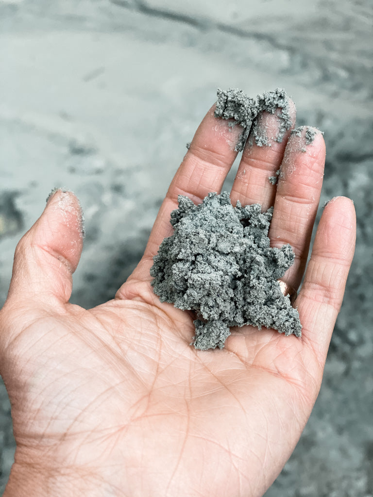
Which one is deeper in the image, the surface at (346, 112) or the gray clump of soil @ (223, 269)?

The surface at (346, 112).

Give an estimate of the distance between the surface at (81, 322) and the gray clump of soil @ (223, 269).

Approximately 5.3 centimetres.

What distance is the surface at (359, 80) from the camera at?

Approximately 29.8 centimetres.

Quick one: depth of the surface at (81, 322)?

Approximately 19.8 centimetres.

